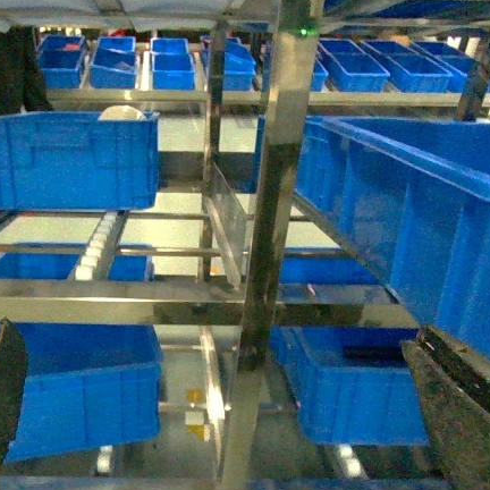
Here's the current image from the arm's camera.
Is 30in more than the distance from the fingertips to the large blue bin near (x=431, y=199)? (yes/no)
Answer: Yes
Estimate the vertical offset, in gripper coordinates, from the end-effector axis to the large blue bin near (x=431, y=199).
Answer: 4.7in down
